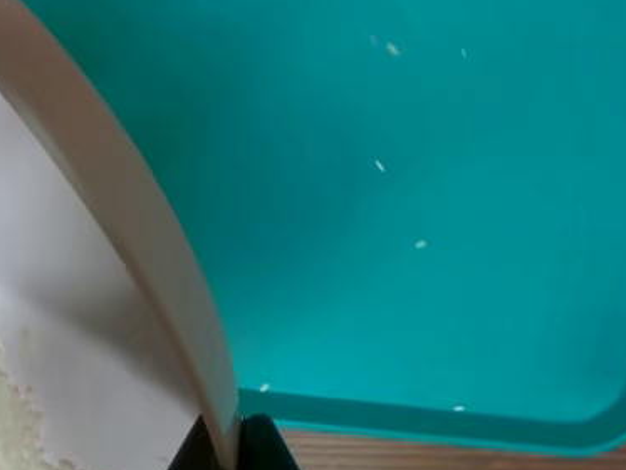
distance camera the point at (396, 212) 326 mm
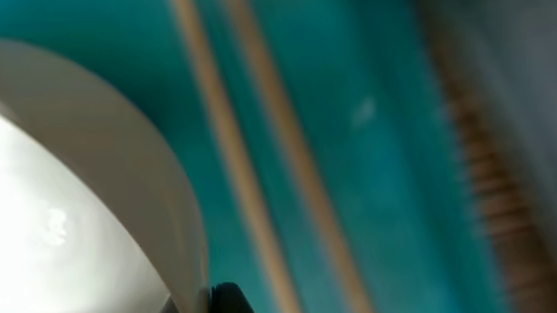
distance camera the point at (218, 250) 183 mm
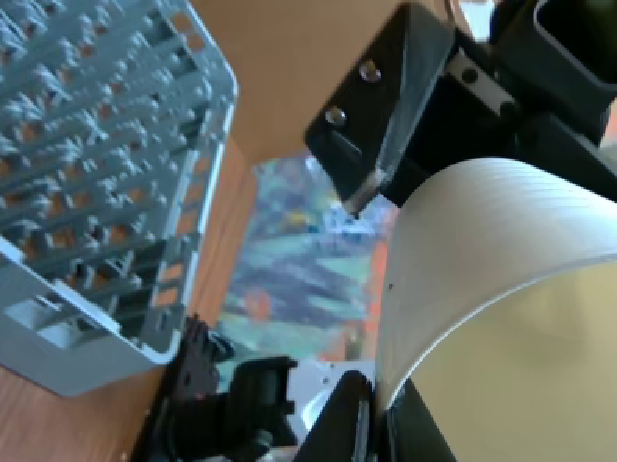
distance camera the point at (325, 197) 1001 mm
